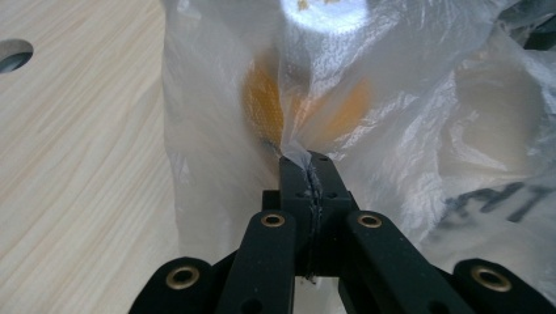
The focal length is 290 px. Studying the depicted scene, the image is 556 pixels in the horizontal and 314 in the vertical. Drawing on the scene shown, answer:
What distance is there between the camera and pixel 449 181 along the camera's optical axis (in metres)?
0.210

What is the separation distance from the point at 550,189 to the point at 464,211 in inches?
2.43

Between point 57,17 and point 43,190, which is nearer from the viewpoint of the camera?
point 43,190

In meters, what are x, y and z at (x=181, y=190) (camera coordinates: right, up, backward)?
(-0.079, -0.027, -0.232)

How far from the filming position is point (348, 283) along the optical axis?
7.6 centimetres

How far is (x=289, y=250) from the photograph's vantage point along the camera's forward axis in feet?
0.205

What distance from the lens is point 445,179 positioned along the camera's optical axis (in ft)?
0.687

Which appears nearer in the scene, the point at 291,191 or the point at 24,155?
the point at 291,191

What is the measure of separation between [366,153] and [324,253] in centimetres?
10.7

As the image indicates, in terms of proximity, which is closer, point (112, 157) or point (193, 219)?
point (193, 219)

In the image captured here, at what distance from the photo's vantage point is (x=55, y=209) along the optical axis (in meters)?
0.221

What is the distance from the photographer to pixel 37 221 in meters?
0.216

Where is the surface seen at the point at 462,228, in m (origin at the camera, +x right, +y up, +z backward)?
(0.134, -0.052, -0.205)

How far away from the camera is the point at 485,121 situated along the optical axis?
0.217 m

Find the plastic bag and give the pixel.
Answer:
(408, 131)

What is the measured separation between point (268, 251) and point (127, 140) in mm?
234

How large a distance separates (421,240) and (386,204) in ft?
0.135

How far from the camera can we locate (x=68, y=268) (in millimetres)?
202
